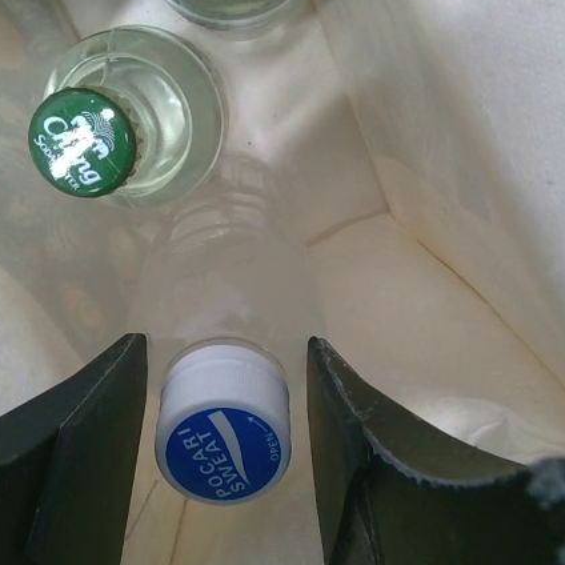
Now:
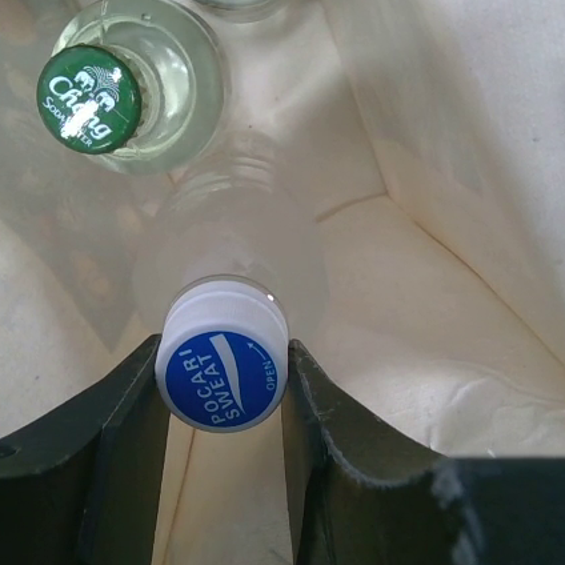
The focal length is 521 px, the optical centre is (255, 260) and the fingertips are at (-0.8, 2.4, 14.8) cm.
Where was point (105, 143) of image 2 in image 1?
[94, 188]
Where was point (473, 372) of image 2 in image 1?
[484, 412]
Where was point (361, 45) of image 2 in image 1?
[361, 64]
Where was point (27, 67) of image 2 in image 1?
[17, 91]
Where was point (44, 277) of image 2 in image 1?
[32, 312]
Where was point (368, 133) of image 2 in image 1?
[368, 150]
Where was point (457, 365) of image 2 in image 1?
[466, 404]
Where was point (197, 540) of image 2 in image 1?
out of view
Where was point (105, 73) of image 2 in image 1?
[102, 120]
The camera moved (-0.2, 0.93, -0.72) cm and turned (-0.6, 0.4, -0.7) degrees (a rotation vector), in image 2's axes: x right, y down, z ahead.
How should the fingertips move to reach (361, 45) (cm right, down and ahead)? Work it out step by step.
Same point in image 1: (361, 64)
Lens distortion: small
Corrected for the turn = (361, 64) rotated by (0.6, -0.4, 0.7) degrees = (360, 59)
Parallax in y = 59 − 45 = 14 px
Pixels from centre = 59 − 260 = -201 px
Depth = (focal length × move down − pixels from centre × move ahead) / parallax = (521 × 0.93 − (-201) × (-0.72)) / 14 = (484.53 − 144.72) / 14 = 339.81 / 14 = 24.3 cm
Right of the camera = (x − centre x) × depth / focal length = (361 − 255) × 24.3 / 521 = 4.9 cm
Down from the camera = (y − centre y) × depth / focal length = (45 − 260) × 24.3 / 521 = -10.0 cm
From the fingertips = (right, down, depth) − fingertips = (4.9, -10.0, 24.3) − (-0.8, 2.4, 14.8) = (5.7, -12.4, 9.5) cm
Would the fingertips close on that exact spot? no
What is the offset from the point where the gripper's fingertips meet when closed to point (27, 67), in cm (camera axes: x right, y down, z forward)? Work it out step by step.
Same point in image 1: (17, 91)
Lens distortion: small, but the point shifts too little to triangulate reliably
Depth ≈ 22.8 cm
Right of the camera = (x − centre x) × depth / focal length = (27 − 255) × 22.8 / 521 = -10.0 cm
Down from the camera = (y − centre y) × depth / focal length = (67 − 260) × 22.8 / 521 = -8.4 cm
From the fingertips = (right, down, depth) − fingertips = (-10.0, -8.4, 22.8) − (-0.8, 2.4, 14.8) = (-9.2, -10.8, 8.0) cm
Would the fingertips close on that exact spot? no
